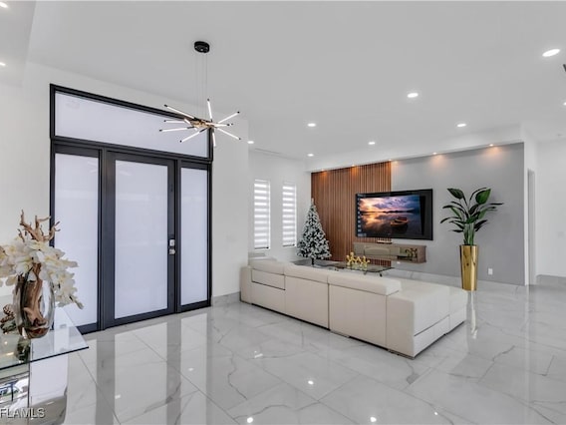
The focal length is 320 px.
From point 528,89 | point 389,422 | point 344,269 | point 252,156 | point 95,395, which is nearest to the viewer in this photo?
point 389,422

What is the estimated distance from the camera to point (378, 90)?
4.44m

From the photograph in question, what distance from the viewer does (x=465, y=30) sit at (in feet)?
9.72

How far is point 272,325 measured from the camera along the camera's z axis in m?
4.32

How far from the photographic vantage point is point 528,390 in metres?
2.59

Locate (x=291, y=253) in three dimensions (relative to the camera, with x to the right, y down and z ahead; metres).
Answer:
(0.26, 1.21, 9.41)

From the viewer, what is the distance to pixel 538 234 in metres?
7.05

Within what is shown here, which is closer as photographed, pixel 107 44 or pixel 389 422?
pixel 389 422

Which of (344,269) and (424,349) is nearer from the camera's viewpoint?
(424,349)

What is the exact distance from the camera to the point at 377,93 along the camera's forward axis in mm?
4554

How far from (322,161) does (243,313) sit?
5668 millimetres

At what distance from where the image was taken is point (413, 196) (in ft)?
25.0

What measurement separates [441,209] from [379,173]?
186cm

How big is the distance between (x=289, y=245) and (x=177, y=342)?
5819 mm

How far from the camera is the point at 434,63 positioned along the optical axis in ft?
11.9

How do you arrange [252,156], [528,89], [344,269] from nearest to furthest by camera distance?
[528,89]
[344,269]
[252,156]

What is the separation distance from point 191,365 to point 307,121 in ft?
14.5

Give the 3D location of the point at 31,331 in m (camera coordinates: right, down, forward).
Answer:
(-1.38, 0.66, 1.83)

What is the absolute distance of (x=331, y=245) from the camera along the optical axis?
949 centimetres

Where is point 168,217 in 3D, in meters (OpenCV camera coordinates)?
(-1.69, 0.08, 4.86)

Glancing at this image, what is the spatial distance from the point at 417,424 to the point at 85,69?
191 inches

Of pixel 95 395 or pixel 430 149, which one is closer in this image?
pixel 95 395

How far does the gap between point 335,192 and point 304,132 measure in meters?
3.12
